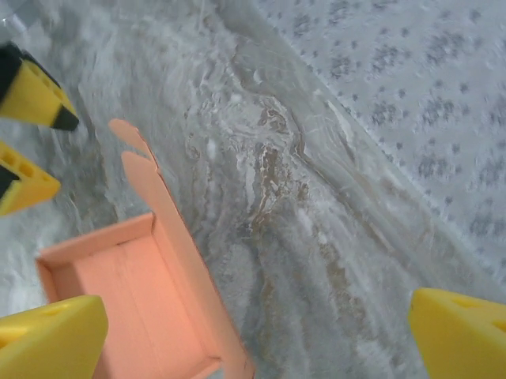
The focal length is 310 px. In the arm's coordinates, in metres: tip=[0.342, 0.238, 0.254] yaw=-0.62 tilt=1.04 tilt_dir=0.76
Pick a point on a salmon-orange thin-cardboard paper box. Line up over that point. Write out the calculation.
Salmon-orange thin-cardboard paper box: pixel (172, 331)
Going straight down, the gripper lands at: (178, 361)
Gap right in the picture: about -0.009 m
Gap up in the picture: about 0.026 m
Picture right, in the arm's axes = (cos(yaw), sin(yaw)) = (cos(-0.62), sin(-0.62)) = (0.814, -0.581)
Picture up, in the arm's axes = (-sin(yaw), cos(yaw)) = (0.581, 0.814)
Move = gap right * picture right + gap up * picture up = -0.009 * (0.814, -0.581) + 0.026 * (0.581, 0.814) = (0.008, 0.026) m
Target = tip + move = (0.342, 0.238) + (0.008, 0.026) = (0.350, 0.264) m
Length of the move = sqrt(0.008^2 + 0.026^2) = 0.027 m
Lined up to begin with (within 0.02 m)? 0.027 >= 0.02, so no
